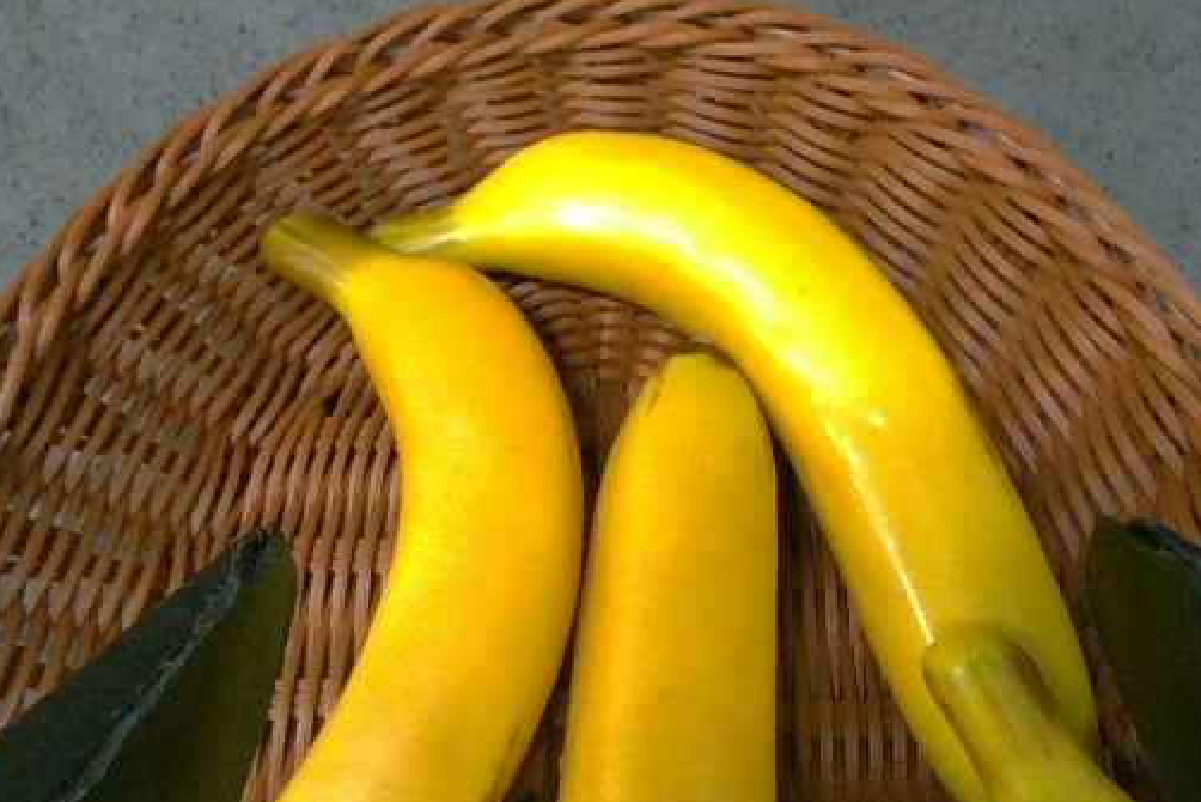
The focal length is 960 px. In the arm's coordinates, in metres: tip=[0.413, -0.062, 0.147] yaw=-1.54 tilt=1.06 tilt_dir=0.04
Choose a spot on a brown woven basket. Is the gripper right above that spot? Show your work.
Brown woven basket: pixel (147, 403)
Spot straight below the gripper: (630, 690)
Gap right in the picture ≈ -0.105 m
Gap up in the picture ≈ 0.060 m
Picture right, in the arm's axes = (cos(yaw), sin(yaw)) = (cos(-1.54), sin(-1.54)) = (0.031, -1.000)
Picture up, in the arm's axes = (-sin(yaw), cos(yaw)) = (1.000, 0.031)
Move = gap right × picture right + gap up × picture up = -0.105 × (0.031, -1.000) + 0.060 × (1.000, 0.031) = (0.057, 0.107) m
Target = tip + move = (0.413, -0.062) + (0.057, 0.107) = (0.470, 0.045) m
Distance to move = √(0.057² + 0.107²) = 0.121 m
Lined up (within 0.02 m)? 0.121 ≥ 0.02, so no
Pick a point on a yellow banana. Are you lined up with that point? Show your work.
Yellow banana: pixel (668, 764)
Spot straight below the gripper: (630, 690)
Gap right in the picture ≈ 0.007 m
Gap up in the picture ≈ -0.012 m
Picture right, in the arm's axes = (cos(yaw), sin(yaw)) = (cos(-1.54), sin(-1.54)) = (0.031, -1.000)
Picture up, in the arm's axes = (-sin(yaw), cos(yaw)) = (1.000, 0.031)
Move = gap right × picture right + gap up × picture up = 0.007 × (0.031, -1.000) + (-0.012) × (1.000, 0.031) = (-0.012, -0.007) m
Target = tip + move = (0.413, -0.062) + (-0.012, -0.007) = (0.401, -0.069) m
Distance to move = √((-0.012)² + (-0.007)²) = 0.014 m
Lined up (within 0.02 m)? 0.014 < 0.02, so yes
